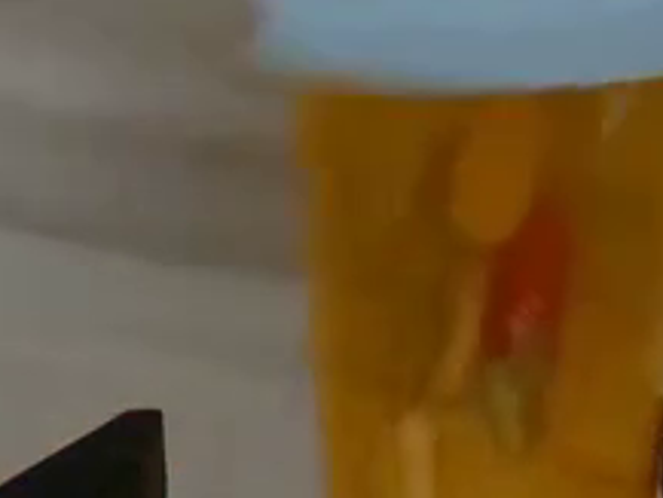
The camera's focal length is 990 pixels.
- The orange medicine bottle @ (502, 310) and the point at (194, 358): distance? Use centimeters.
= 4.8
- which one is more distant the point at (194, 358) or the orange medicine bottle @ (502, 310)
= point at (194, 358)
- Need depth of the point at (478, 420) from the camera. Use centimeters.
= 11.1
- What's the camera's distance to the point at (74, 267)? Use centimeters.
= 13.4
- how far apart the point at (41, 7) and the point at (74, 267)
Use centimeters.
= 3.4
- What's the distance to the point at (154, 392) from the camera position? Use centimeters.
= 14.0
